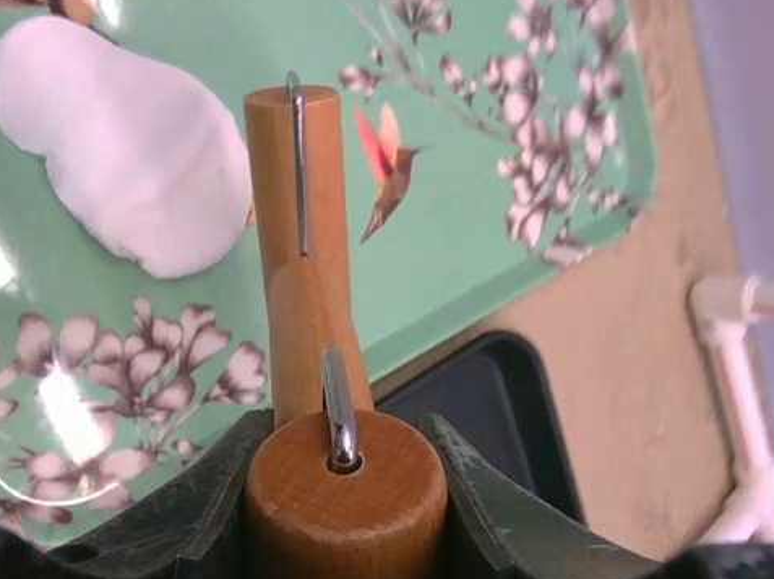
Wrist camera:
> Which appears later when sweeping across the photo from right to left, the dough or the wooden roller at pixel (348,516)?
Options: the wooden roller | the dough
the dough
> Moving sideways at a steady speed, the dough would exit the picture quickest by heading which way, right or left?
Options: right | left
left
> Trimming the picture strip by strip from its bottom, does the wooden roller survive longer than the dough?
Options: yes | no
no
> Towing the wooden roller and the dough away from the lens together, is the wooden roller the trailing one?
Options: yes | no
yes
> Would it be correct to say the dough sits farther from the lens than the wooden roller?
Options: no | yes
yes
